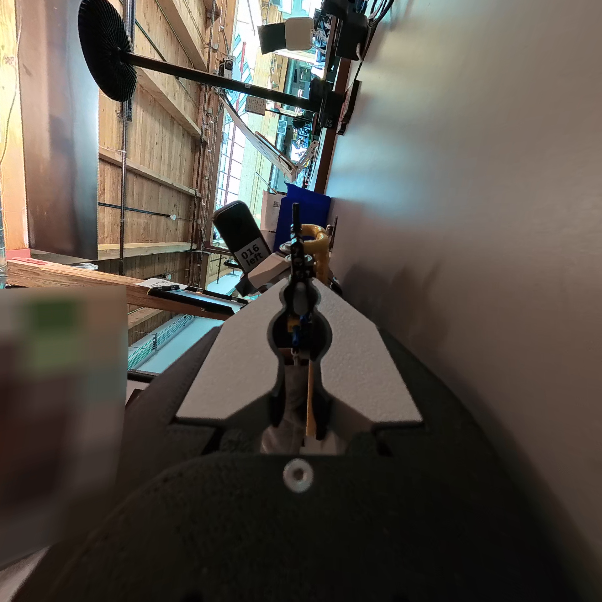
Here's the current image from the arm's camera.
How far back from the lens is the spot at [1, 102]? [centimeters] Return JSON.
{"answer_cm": 171.2}
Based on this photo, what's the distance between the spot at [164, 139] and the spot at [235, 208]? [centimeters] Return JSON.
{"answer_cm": 572.6}
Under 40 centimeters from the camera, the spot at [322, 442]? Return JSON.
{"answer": true}
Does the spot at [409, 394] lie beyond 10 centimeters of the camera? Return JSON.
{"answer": false}
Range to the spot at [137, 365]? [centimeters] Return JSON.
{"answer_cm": 419.7}
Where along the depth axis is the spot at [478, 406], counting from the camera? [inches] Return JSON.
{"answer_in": 3.0}
